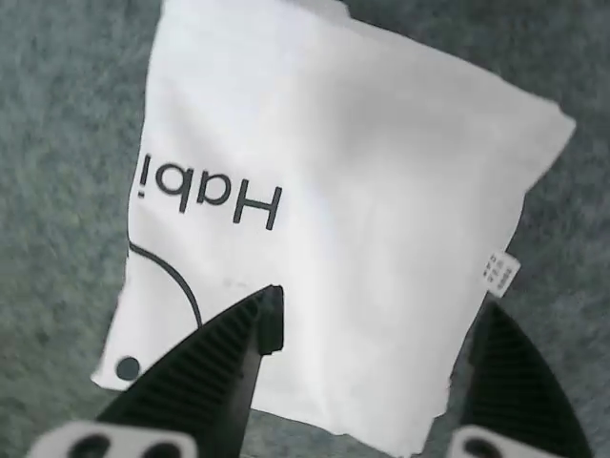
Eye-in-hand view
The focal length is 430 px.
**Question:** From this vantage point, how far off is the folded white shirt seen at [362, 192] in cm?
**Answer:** ~18.3 centimeters.

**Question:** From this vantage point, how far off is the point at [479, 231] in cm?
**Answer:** ~18.4 centimeters.

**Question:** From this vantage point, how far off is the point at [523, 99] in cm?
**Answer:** ~17.1 centimeters.

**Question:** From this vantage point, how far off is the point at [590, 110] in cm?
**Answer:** ~17.1 centimeters.

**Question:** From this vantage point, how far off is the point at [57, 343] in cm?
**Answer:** ~20.8 centimeters.

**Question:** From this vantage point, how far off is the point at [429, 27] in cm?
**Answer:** ~16.6 centimeters.

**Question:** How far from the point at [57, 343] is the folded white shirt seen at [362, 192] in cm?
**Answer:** ~16.3 centimeters.

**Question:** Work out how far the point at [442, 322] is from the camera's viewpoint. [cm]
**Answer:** ~19.4 centimeters.

